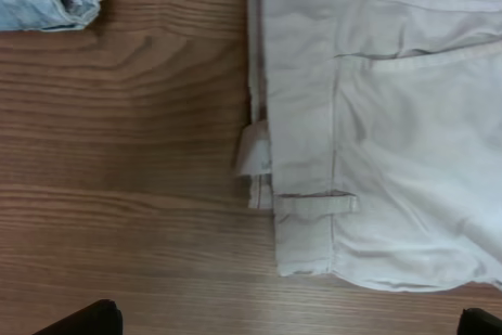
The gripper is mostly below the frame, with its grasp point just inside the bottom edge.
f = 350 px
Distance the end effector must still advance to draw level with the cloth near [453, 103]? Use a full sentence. The remaining forward travel before the fingers are even with the cloth near [453, 103] is 20.7 centimeters.
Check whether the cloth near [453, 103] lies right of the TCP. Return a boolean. True
